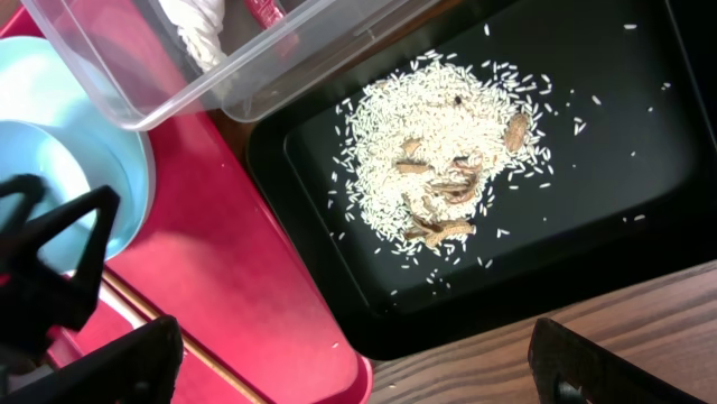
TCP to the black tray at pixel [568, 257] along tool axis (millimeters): 139
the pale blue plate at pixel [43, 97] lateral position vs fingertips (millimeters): left: 253
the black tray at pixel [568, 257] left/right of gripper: right
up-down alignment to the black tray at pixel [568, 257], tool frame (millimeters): down: 67
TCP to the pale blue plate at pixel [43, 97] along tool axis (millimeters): 225
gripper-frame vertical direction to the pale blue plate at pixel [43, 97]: up
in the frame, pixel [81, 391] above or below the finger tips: below
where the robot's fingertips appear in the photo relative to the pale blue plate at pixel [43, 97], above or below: below
